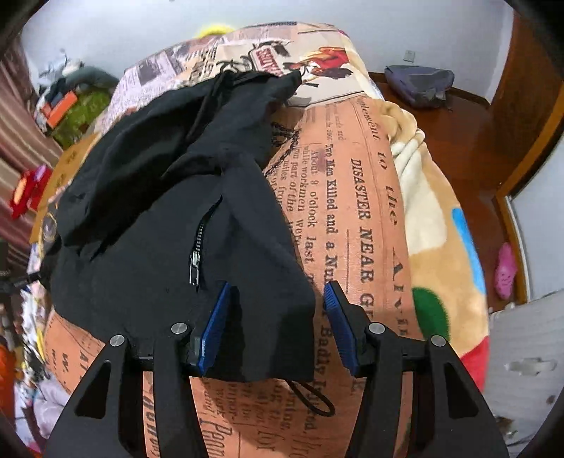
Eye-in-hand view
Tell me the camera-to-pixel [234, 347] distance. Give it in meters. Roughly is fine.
0.11 m
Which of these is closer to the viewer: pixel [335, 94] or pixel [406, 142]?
pixel [406, 142]
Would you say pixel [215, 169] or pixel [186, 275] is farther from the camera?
pixel [215, 169]
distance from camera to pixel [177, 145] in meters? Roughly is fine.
0.21 m
